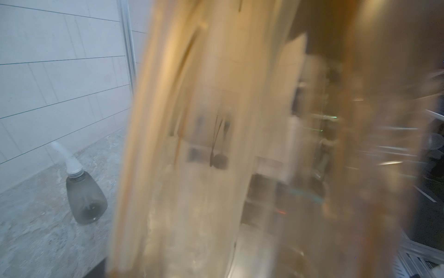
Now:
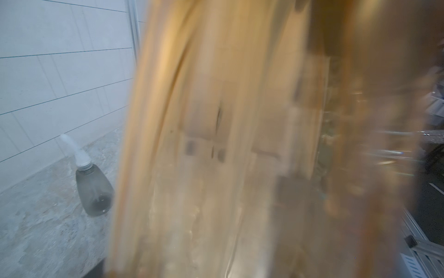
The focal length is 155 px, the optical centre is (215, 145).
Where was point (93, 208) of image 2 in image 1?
[84, 216]
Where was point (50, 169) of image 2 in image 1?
[39, 177]
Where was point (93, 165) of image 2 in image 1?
[84, 172]
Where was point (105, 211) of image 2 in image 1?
[95, 219]
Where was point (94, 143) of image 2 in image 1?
[85, 150]
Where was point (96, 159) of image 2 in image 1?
[87, 166]
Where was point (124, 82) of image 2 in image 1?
[117, 89]
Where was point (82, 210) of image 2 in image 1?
[71, 218]
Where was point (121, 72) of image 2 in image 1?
[114, 80]
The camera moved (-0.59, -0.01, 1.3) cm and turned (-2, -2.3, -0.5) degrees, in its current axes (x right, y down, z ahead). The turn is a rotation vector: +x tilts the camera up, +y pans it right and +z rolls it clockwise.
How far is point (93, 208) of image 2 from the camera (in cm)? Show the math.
Match in image 1: (84, 216)
Lens distortion: small, but non-square pixels can throw off triangulation
Estimated depth ≈ 45.2 cm
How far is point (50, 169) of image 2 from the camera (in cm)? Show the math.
Match in image 1: (39, 177)
Lens distortion: small
With the camera's turn undone = (39, 177) rotated by (2, 2.3, 0.5) degrees = (53, 169)
Disparity in x = 53 − 50 = 3 px, too small to triangulate
Estimated depth ≈ 52.4 cm
